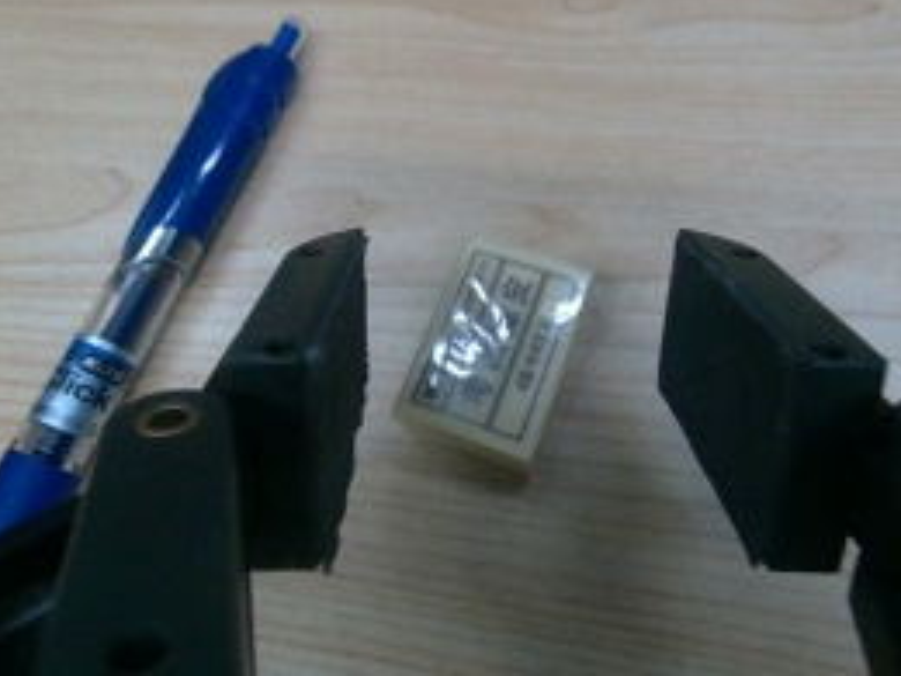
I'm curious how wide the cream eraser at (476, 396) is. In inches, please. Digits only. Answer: 0.8
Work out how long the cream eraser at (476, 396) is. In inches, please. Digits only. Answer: 1.3
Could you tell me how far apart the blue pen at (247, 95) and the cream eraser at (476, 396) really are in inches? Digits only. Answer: 3.0
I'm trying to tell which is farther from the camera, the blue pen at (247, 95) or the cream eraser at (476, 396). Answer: blue pen
